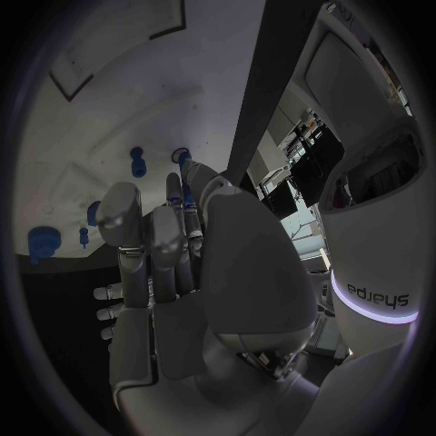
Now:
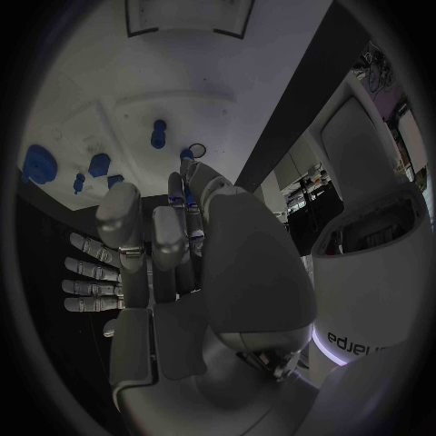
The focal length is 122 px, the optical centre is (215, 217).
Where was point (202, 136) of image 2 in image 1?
[180, 140]
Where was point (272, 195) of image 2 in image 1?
[271, 153]
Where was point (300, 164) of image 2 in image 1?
[291, 114]
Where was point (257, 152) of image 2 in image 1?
[242, 126]
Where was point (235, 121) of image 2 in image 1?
[209, 109]
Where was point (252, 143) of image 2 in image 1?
[233, 121]
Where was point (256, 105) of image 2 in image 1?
[227, 84]
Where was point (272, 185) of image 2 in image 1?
[269, 144]
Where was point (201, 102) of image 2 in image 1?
[167, 110]
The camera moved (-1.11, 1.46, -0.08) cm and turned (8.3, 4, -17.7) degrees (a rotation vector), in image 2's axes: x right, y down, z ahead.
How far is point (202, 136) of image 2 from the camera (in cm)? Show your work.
Match in image 1: (180, 140)
Lens distortion: too large to triangulate
Depth by eye ≈ 12.5 cm
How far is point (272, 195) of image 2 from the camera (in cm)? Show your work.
Match in image 1: (271, 153)
Lens distortion: too large to triangulate
Depth by eye ≈ 144.7 cm
